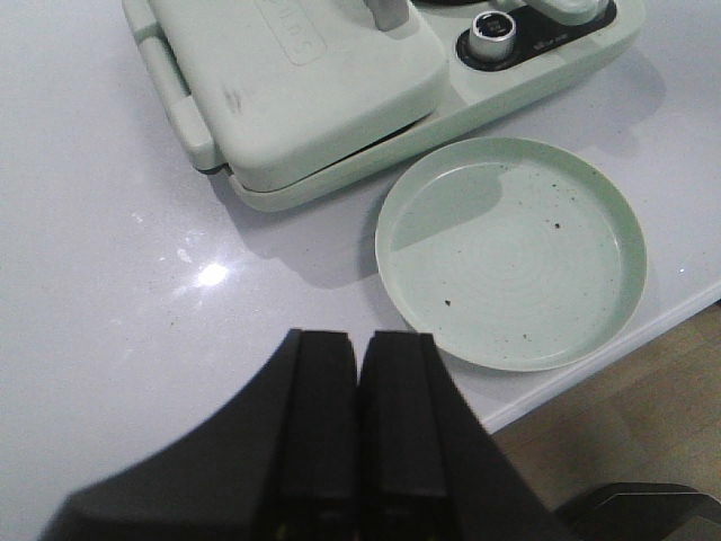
(1) Tell me the distance from the viewpoint to point column 528, row 88.
Solution: Approximately 409 mm
(2) What's the z-distance of point column 258, row 98 from the camera?
Solution: Approximately 361 mm
(3) Tell me the distance between the camera and point column 258, row 399.
Solution: Approximately 87 mm
(4) How far is point column 258, row 98 located from point column 528, row 88?
Solution: Approximately 198 mm
(5) Depth to point column 421, row 511, please.
Solution: Approximately 70 mm
(6) Could you check if point column 665, row 486 is closer to the camera than 590 mm? True or false?
Solution: False
(7) How far is point column 421, row 511 to point column 549, row 476?
Solution: Approximately 1095 mm
(8) So is point column 557, row 278 further from the camera than 200 mm, would you say? True or false?
Solution: True
